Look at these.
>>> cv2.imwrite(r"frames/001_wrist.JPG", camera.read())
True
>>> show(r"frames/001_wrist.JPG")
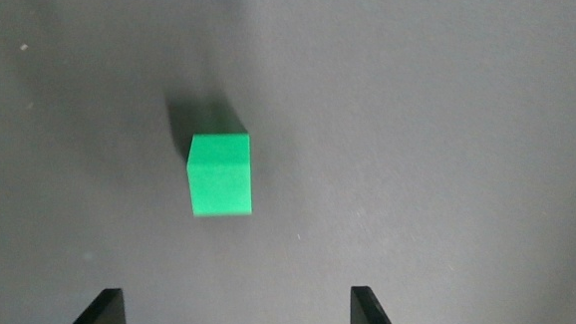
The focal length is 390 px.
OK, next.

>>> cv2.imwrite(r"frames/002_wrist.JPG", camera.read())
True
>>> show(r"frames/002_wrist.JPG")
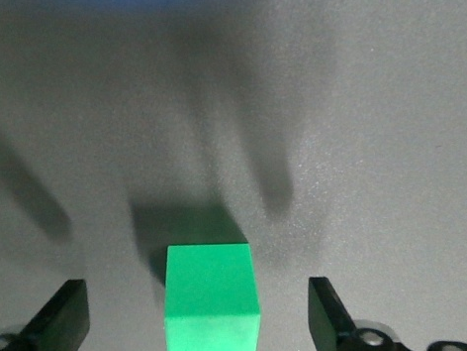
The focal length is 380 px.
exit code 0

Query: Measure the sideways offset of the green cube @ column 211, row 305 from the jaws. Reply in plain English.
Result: 0.2 in right or so.
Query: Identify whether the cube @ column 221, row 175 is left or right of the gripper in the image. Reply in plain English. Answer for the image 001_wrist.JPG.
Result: Left, that's it.
